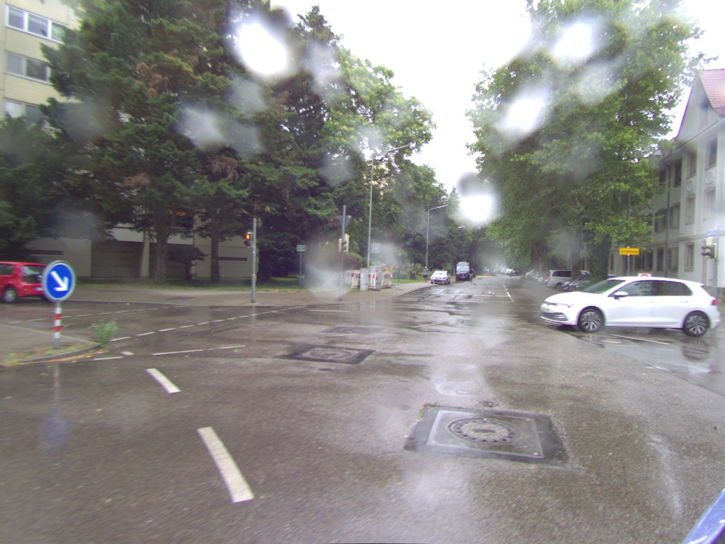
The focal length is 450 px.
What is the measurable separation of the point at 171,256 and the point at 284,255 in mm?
13685

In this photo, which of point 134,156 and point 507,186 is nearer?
point 134,156

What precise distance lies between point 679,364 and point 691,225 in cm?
2285

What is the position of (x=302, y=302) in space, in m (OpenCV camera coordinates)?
(-2.62, 1.28, 20.09)

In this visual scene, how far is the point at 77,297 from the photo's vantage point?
19102 mm

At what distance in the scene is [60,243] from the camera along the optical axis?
100 feet

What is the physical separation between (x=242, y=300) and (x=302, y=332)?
1002 centimetres

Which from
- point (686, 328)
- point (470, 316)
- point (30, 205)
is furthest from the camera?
point (30, 205)

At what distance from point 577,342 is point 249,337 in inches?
271

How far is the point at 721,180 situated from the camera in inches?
980

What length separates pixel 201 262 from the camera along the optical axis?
37.2 m

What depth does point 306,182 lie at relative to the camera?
24.0 m

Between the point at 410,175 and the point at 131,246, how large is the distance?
21857mm

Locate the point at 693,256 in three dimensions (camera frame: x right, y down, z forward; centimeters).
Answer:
(2177, -96, 2883)

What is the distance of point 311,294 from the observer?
23184 millimetres

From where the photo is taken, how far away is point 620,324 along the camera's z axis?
36.8ft

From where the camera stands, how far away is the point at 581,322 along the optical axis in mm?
11294

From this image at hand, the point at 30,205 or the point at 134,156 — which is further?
the point at 30,205

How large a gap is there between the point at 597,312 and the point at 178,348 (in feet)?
31.9

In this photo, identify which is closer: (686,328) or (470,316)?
(686,328)

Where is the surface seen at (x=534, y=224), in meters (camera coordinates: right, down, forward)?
(17.25, -4.60, 44.54)

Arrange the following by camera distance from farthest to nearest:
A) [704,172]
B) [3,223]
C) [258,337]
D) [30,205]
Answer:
[704,172], [30,205], [3,223], [258,337]

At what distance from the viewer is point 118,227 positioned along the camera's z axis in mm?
32873
